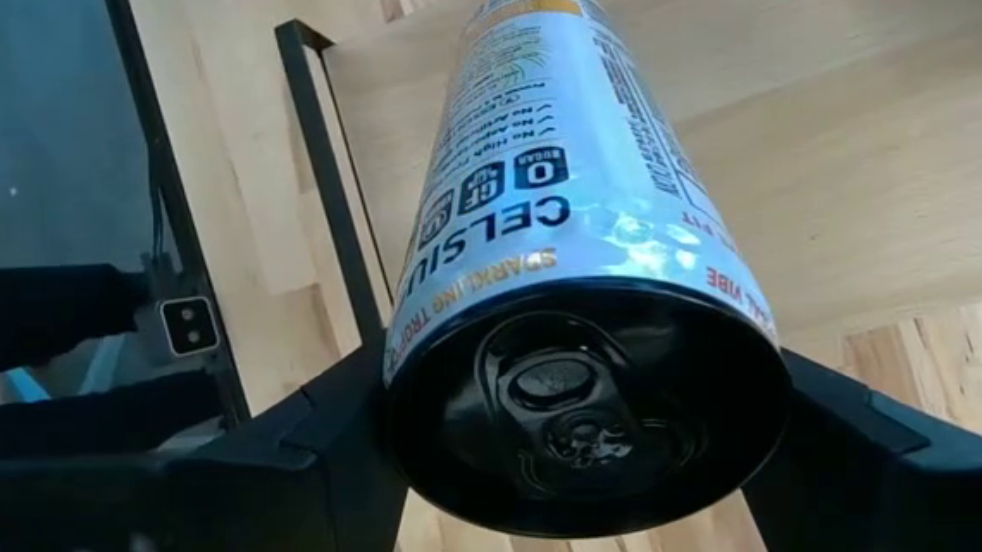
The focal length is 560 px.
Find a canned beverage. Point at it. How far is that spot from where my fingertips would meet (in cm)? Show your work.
Where the fingertips would meet: pixel (580, 340), depth ≈ 10.9 cm
Canned beverage: pixel (590, 383), depth ≈ 7.6 cm
Ahead = object depth - fingertip depth = 7.6 - 10.9 = -3.3 cm
Right of the fingertips ≈ -0.2 cm
Down from the fingertips ≈ 0.0 cm
Total distance = √(ahead² + right² + down²) = √((-3.3)² + (-0.2)² + 0.0²) = 3.3 cm
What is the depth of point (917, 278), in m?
0.224
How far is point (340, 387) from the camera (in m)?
0.074
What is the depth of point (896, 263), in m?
0.226
